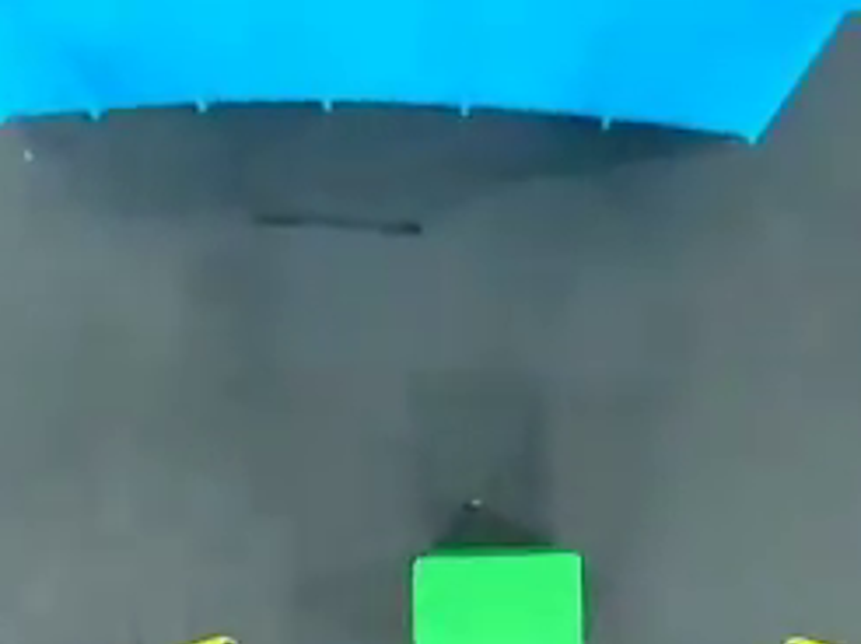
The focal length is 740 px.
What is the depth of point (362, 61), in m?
0.148
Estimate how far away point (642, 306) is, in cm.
16.1
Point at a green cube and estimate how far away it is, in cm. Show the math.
Position in the image: (495, 610)
Endpoints: (414, 635), (582, 635)
Apparent size = 582 - 414 = 168 px
Real size: about 2.8 cm
Distance = focal length * real size / apparent size = 740 * 2.8 / 168 = 12.3 cm
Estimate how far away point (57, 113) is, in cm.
16.1
